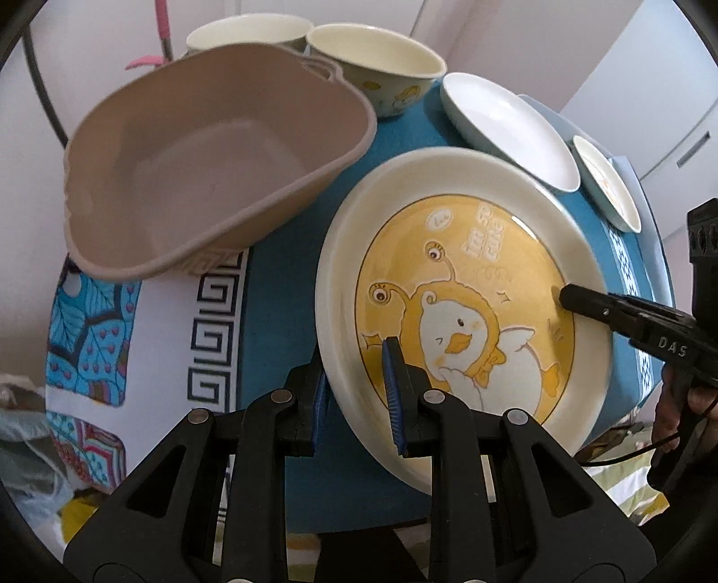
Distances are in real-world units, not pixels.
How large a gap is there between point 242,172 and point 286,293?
92 mm

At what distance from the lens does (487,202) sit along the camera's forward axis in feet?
0.55

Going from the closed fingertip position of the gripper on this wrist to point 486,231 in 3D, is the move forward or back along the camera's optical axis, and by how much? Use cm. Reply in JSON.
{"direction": "forward", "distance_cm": 3.3}

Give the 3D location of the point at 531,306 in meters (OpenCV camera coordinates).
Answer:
(0.115, 0.010, 0.154)

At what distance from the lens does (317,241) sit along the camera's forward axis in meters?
0.16

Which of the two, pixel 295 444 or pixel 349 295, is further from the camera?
pixel 349 295

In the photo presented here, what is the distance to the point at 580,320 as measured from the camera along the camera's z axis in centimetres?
15.1

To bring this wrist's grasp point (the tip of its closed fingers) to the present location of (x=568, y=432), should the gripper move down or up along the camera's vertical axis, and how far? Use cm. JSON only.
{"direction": "down", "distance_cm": 5.9}

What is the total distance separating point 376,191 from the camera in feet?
0.44

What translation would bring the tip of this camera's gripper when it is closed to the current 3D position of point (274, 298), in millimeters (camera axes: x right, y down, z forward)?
(-44, -31, 11)

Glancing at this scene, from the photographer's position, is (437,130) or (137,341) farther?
(437,130)

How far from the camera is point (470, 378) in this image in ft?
0.44

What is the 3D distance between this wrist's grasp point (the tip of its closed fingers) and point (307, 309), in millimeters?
39

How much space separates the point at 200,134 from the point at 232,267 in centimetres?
12.1

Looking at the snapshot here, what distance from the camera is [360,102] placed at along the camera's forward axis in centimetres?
11.8

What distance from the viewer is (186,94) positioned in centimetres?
13.1

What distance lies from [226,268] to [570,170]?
35.5 centimetres

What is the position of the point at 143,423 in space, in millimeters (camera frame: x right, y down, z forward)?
(-112, 69, 97)

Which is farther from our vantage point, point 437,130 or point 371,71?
point 437,130

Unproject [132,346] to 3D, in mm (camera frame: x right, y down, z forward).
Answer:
(-124, 30, 111)

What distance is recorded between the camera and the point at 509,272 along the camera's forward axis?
6.27 inches

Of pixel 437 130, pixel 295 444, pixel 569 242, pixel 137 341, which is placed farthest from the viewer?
pixel 437 130

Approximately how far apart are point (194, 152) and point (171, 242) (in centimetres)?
7.6

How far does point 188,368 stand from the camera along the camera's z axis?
116mm

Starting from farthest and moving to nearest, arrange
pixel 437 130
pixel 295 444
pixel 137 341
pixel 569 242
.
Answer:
pixel 437 130
pixel 569 242
pixel 137 341
pixel 295 444

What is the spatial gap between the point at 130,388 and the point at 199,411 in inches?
3.37

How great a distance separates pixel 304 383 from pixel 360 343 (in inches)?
1.83
